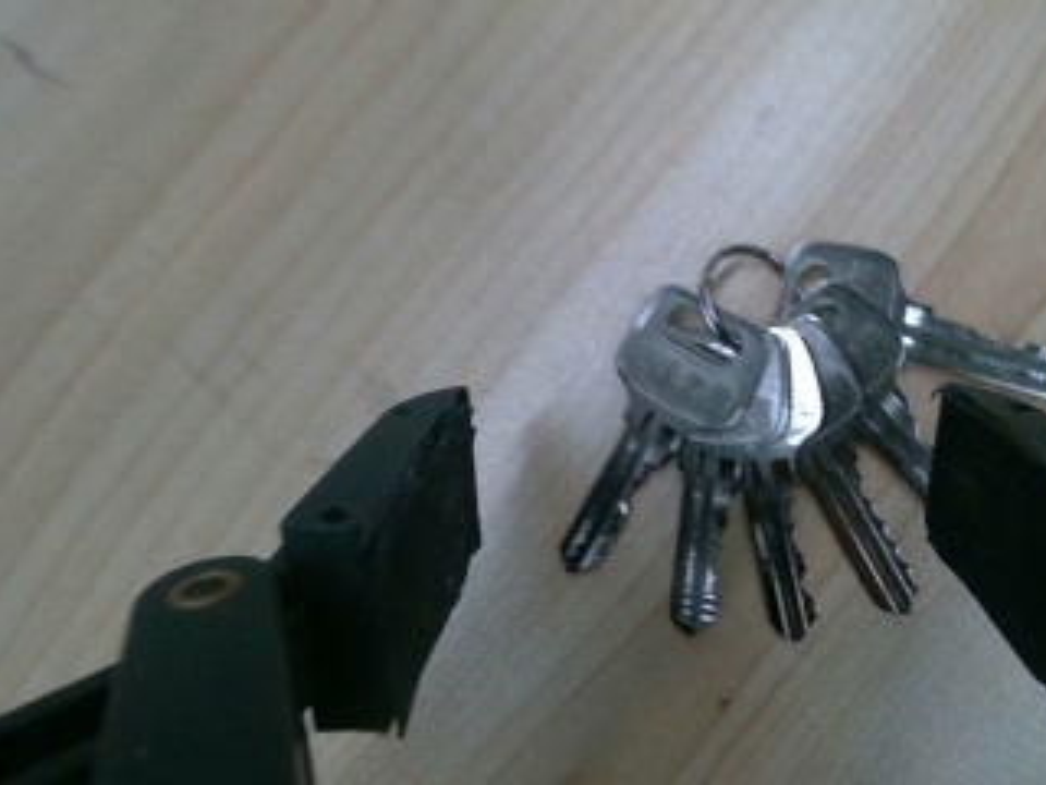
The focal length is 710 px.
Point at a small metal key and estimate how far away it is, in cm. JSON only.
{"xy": [691, 377], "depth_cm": 12.4}
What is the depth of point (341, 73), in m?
0.135
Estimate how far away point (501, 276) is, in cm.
13.0
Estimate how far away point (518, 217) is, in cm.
13.0
